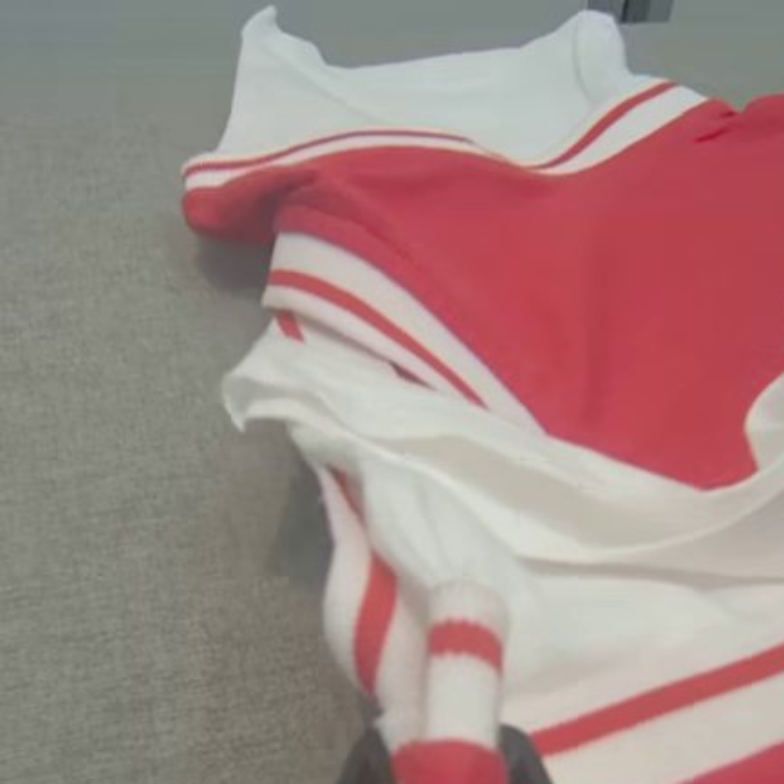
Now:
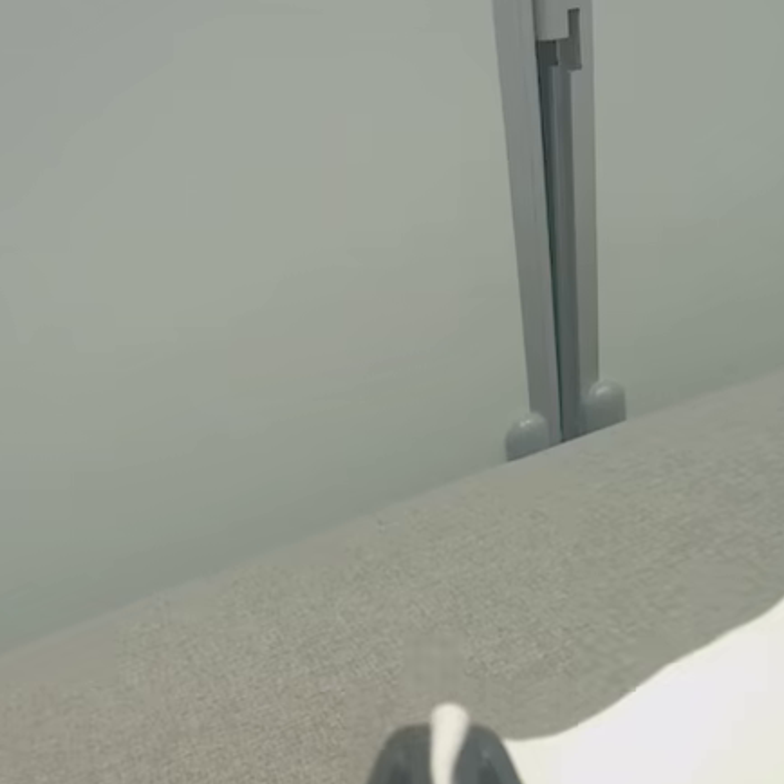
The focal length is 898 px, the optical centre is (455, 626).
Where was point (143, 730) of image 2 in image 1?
[56, 133]
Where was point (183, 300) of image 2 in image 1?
out of view
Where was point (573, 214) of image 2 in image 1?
out of view
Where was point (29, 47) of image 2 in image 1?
out of view
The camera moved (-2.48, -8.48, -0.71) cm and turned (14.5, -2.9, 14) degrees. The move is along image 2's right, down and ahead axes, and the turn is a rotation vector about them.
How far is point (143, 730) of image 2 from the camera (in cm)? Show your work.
Match in image 1: (56, 133)
Lens distortion: too large to triangulate
Estimated depth ≈ 31.6 cm
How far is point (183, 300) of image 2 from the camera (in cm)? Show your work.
Match in image 1: out of view, so can't triangulate
Estimated depth ≈ 55.3 cm
